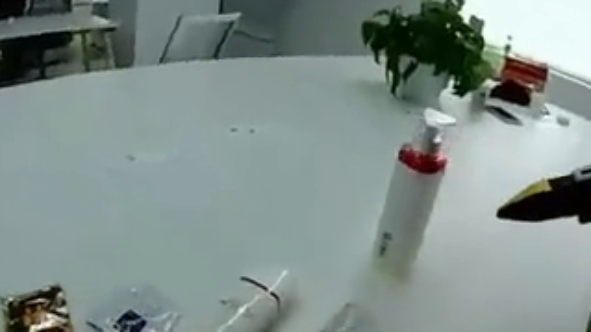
how wide would u say the small spray bottle near (421,166) is
Report lengths in centimetres.
Answer: 4.6
